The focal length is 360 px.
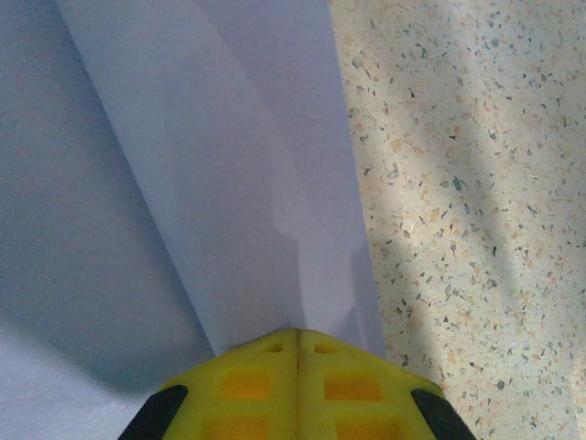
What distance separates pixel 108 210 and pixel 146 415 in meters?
0.043

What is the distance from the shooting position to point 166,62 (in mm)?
79

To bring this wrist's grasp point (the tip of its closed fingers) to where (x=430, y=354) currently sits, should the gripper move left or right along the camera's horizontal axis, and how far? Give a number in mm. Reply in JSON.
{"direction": "right", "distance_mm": 43}

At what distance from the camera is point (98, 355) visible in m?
0.076

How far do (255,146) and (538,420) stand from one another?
14.8 cm

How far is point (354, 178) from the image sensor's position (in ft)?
0.334

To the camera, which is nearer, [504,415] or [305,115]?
[305,115]

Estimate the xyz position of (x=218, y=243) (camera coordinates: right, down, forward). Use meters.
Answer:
(-0.018, 0.006, 0.085)

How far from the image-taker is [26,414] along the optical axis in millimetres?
72

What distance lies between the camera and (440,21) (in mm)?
121

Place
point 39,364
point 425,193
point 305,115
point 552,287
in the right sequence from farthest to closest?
point 552,287, point 425,193, point 305,115, point 39,364

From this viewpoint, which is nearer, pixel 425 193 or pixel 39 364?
pixel 39 364

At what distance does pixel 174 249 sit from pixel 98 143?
0.094 feet

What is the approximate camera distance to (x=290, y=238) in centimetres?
9.3

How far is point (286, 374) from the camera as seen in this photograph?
0.069m

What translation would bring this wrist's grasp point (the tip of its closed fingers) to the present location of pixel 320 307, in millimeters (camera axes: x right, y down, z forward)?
(6, -10, 4)

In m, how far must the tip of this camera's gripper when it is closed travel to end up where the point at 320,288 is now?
0.017

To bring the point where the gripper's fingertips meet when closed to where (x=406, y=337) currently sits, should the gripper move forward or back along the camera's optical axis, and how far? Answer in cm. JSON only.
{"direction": "forward", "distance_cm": 1.8}

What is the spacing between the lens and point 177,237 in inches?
3.22

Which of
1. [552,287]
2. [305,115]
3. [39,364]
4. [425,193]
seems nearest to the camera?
[39,364]

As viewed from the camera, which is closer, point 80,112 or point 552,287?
point 80,112

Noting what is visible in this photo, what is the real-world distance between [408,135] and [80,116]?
3.60 inches

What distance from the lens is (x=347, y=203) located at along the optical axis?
0.101 m

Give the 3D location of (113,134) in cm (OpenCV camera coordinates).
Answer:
(-3.9, -1.9, 7.8)

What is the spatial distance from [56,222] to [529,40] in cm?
17.4

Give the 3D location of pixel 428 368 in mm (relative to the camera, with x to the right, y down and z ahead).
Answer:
(44, 48, 114)

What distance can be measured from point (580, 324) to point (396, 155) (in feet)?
0.375
